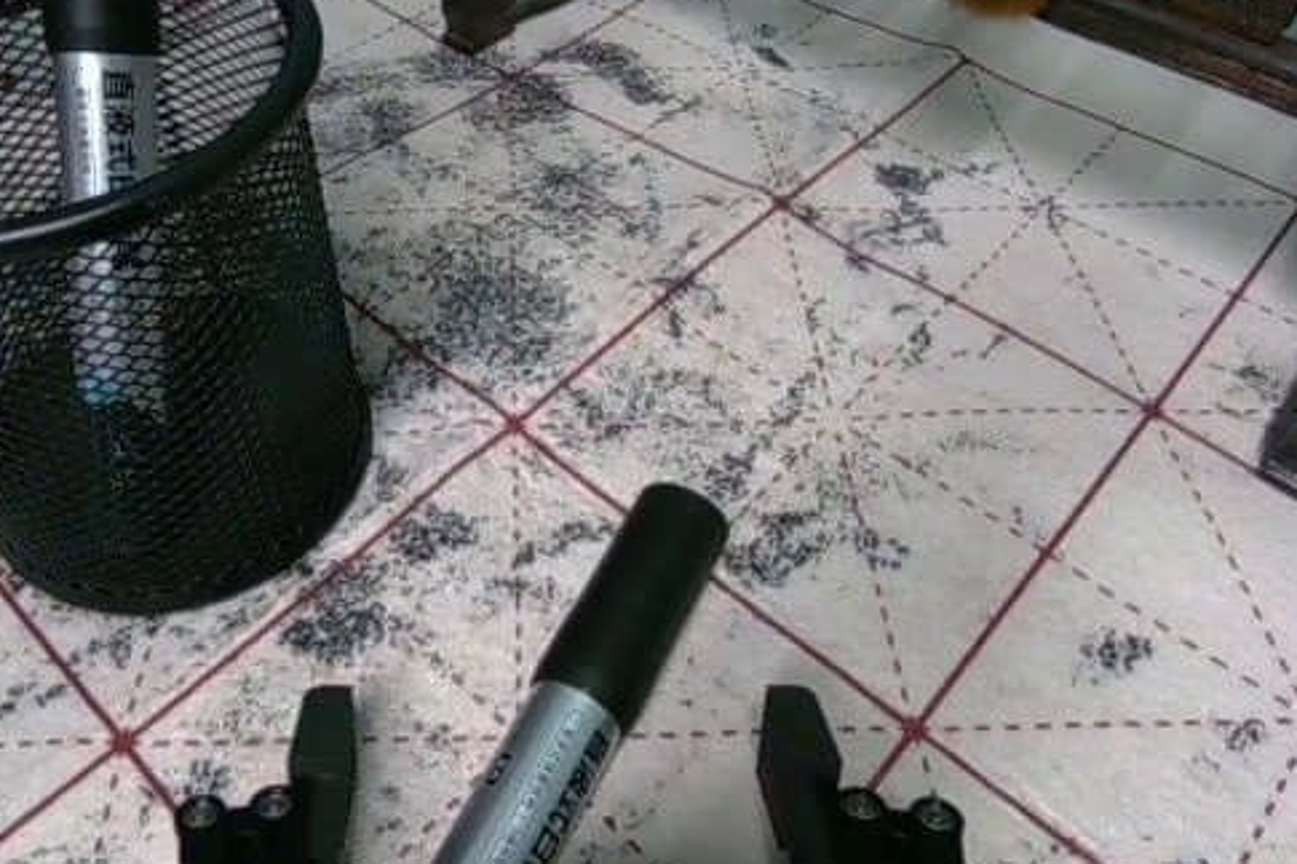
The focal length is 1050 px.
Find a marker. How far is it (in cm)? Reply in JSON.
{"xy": [597, 675], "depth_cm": 17.8}
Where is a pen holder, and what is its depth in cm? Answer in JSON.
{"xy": [228, 292], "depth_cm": 16.3}
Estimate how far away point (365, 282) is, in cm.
26.6
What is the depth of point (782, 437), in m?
0.231
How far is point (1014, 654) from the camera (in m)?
0.196
